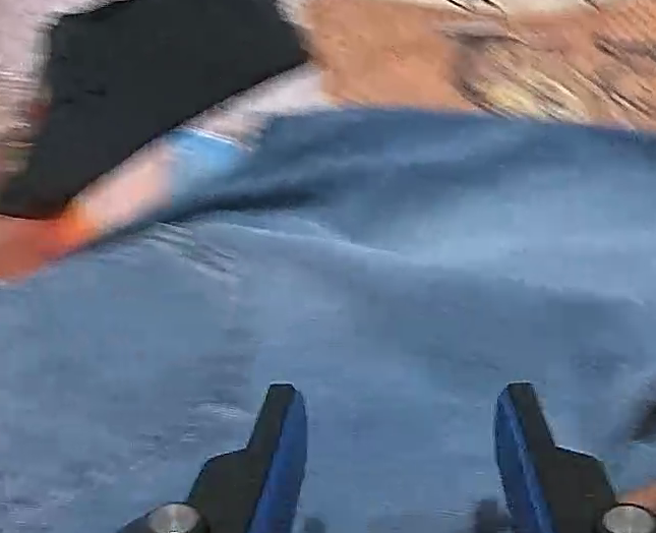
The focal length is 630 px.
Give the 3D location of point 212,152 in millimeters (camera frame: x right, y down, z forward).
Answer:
(-76, -73, 394)

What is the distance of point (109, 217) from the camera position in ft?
1.270

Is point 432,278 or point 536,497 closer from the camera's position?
point 536,497

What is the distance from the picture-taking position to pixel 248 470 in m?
0.090

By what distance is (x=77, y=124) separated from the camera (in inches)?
18.84

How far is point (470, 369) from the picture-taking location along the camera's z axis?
0.219m

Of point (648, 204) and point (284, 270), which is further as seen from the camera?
point (648, 204)

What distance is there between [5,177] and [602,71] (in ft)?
1.724

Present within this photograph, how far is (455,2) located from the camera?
0.548 metres

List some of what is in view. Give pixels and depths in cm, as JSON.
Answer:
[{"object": "orange patterned blanket", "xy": [604, 59], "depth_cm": 50.3}, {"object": "black garment", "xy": [157, 69], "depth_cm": 49.5}]

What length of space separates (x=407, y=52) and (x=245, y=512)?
17.27 inches

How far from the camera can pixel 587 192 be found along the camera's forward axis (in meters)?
0.320

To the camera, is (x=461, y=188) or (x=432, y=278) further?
(x=461, y=188)

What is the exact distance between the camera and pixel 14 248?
414 millimetres

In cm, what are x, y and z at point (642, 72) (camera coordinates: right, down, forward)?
(27.6, -17.3, 48.5)

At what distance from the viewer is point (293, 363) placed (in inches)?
9.23

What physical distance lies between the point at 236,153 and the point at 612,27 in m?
0.397

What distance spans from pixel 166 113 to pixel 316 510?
349 millimetres
